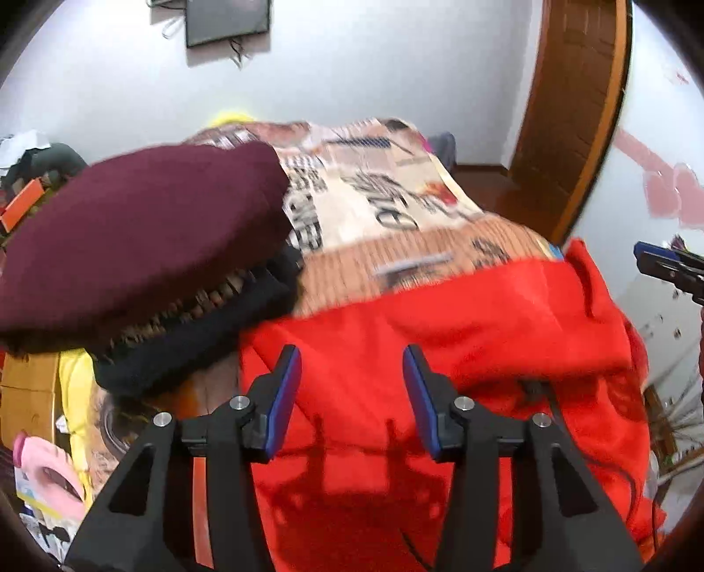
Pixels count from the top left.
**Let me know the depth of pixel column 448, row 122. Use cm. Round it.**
155 cm

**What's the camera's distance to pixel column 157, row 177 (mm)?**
185 mm

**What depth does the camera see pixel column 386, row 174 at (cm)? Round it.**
65 cm

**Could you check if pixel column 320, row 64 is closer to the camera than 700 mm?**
no

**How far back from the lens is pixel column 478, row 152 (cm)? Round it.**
183 cm

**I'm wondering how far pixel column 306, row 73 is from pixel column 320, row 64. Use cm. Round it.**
9 cm

